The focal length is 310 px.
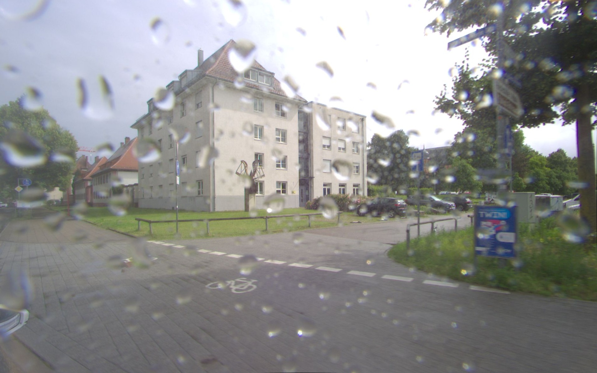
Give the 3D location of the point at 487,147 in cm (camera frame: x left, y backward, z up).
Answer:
(-3733, -6035, 843)

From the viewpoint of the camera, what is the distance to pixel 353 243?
400 inches

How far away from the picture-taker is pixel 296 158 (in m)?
34.2

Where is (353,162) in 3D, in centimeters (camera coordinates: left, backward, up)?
(-735, -4101, 387)

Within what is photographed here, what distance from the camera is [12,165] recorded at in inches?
1088

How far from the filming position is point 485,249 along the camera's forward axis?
18.0 feet

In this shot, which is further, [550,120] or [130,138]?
[130,138]

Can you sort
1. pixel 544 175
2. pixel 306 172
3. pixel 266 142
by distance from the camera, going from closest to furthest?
1. pixel 266 142
2. pixel 306 172
3. pixel 544 175

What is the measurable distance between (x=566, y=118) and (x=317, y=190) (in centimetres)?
2854

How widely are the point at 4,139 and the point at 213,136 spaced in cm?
1815

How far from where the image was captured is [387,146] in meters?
75.9

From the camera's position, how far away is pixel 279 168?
108ft

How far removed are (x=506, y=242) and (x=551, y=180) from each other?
81152 mm

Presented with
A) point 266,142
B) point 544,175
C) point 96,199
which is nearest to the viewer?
point 266,142

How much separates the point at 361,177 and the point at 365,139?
17.6ft

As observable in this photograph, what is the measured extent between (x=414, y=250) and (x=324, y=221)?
34.5 ft

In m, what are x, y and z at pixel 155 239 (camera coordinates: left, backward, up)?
(5.42, -11.53, -1.71)

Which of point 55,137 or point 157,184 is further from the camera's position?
point 157,184

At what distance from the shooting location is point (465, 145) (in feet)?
210

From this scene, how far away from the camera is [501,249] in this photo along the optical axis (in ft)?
17.5

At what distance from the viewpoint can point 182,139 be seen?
3255 centimetres

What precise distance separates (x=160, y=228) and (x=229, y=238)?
4.84 metres

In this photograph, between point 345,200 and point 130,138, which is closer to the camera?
point 345,200
